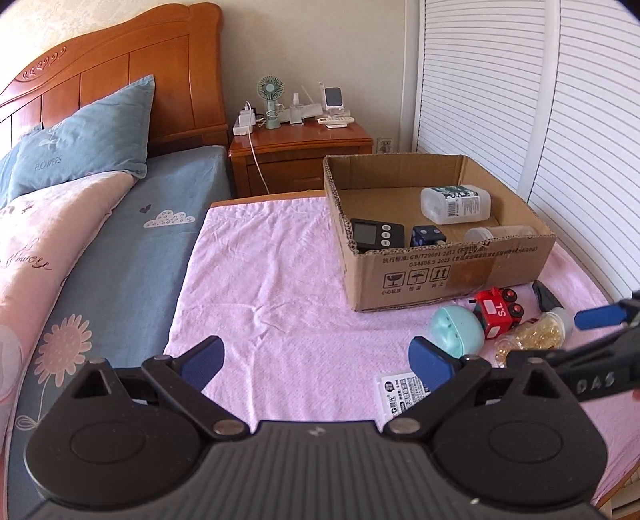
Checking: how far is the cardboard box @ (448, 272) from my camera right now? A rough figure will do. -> Close to 270 mm.
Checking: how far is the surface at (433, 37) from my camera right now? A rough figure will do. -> Close to 863 mm.
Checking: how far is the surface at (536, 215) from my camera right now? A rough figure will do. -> Close to 292 mm.
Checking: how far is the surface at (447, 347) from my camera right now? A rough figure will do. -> Close to 245 mm.
